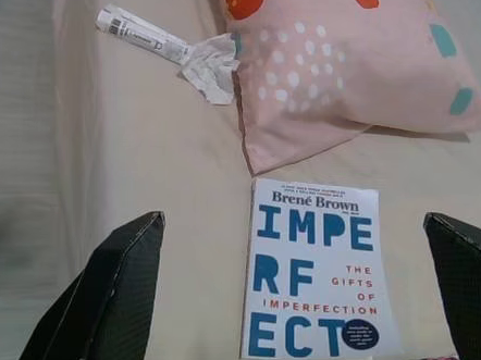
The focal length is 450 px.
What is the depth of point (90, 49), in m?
0.553
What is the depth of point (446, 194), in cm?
66.2
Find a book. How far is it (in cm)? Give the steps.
Location: (313, 271)
Edge pixels: (248, 271), (385, 281)
Size in pixels = sqrt((385 - 248)**2 + (281 - 271)**2) = 137 px
True size ~ 14.7 cm
Depth = focal length * true size / size in pixels = 450 * 14.7 / 137 = 48.3 cm
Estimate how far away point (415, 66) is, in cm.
61.4
